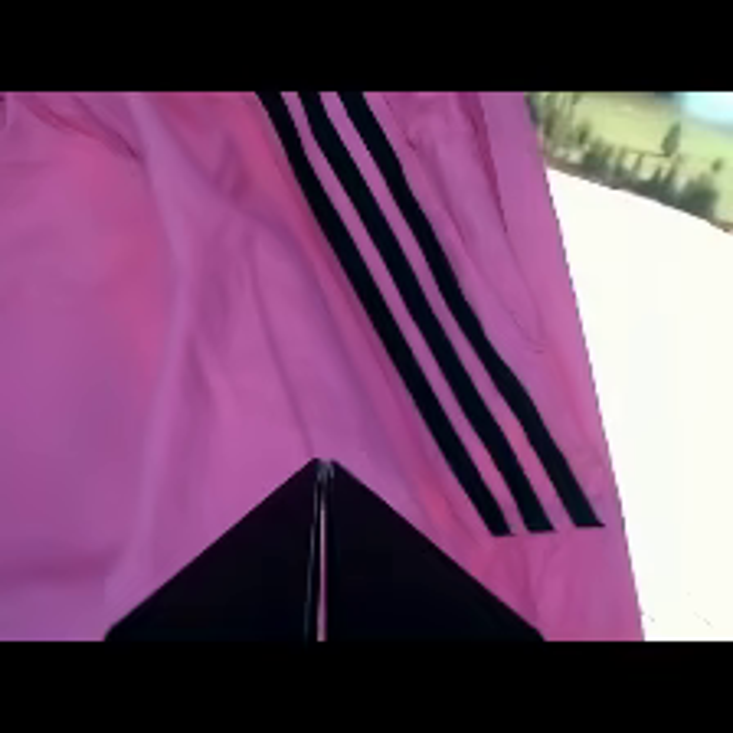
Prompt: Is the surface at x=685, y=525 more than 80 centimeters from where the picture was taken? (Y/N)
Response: N.

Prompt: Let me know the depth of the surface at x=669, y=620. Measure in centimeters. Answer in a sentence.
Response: The surface at x=669, y=620 appears at a camera distance of 32.8 centimeters.

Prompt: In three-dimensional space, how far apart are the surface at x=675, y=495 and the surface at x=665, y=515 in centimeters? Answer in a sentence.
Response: The actual distance between the surface at x=675, y=495 and the surface at x=665, y=515 is close to 1.0 centimeters.

